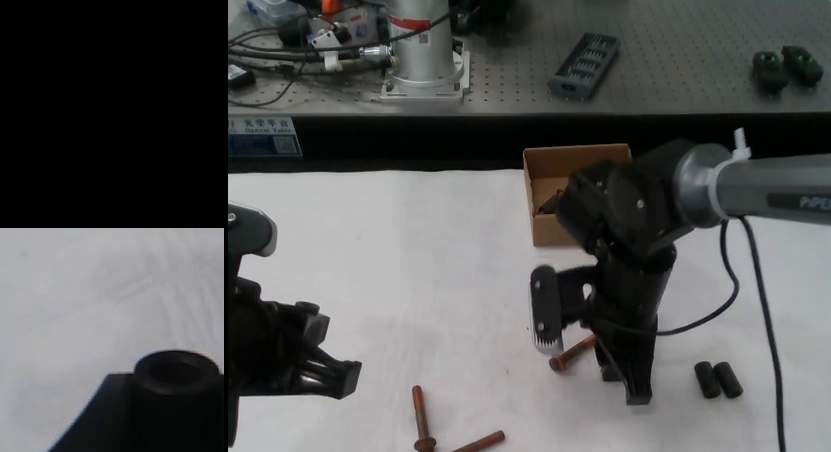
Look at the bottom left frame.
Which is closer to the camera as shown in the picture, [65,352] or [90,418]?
[90,418]

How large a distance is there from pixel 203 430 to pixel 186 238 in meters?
0.225

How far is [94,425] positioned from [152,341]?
20.2cm

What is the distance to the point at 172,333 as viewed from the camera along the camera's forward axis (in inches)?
11.63

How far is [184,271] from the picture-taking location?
0.308 metres

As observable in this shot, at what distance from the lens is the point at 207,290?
30.2 cm

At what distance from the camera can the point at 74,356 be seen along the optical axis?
0.299 meters

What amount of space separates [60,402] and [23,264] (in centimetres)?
8.7

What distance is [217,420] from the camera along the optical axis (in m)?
0.107

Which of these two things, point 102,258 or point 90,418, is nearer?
point 90,418

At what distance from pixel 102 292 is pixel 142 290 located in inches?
0.89

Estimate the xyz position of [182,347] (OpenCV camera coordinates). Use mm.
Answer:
(38, 4, 292)

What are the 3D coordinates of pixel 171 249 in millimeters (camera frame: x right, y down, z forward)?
(35, -54, 314)

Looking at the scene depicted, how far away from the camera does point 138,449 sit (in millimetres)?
112

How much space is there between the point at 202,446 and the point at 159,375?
0.054 feet

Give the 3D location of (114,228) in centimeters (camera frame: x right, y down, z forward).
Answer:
(0.1, -6.8, 32.4)

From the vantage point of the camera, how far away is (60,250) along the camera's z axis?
1.062ft

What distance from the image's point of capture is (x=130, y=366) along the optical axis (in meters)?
0.293

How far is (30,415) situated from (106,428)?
203 millimetres

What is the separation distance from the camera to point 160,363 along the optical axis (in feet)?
0.377
